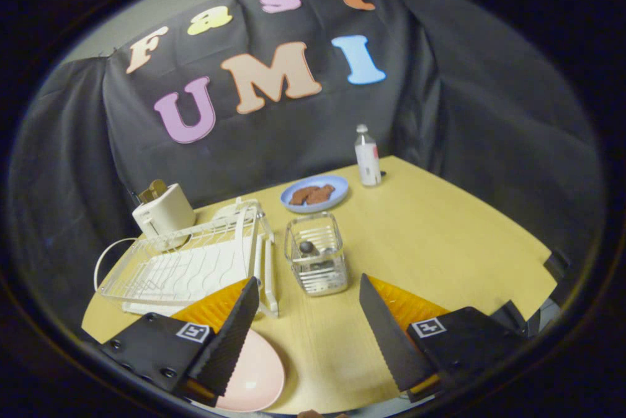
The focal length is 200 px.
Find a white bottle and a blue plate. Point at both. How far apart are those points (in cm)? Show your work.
White bottle: pixel (365, 143), depth ≈ 50.2 cm
Blue plate: pixel (318, 181), depth ≈ 66.3 cm
Offset in the image plane ≈ 15.2 cm
Depth offset = 66.3 - 50.2 = 16.1 cm
Distance = √(offset in the image plane² + depth offset²) = √(15.2² + 16.1²) = 22.1 cm
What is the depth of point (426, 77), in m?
0.64
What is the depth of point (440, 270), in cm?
24.0
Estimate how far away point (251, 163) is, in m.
0.80
